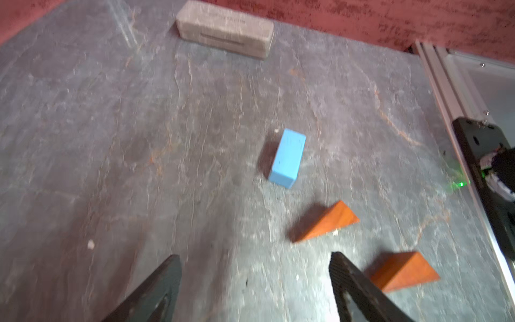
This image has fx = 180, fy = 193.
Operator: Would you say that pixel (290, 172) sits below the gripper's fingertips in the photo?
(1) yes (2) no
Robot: (2)
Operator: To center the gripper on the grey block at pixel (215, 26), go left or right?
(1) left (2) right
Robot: (1)
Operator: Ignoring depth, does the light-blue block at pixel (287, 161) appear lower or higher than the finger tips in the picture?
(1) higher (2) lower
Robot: (1)
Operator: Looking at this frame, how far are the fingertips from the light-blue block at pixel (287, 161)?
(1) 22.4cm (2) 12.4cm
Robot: (2)
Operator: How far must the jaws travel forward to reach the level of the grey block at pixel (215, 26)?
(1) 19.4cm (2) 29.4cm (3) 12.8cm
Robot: (2)
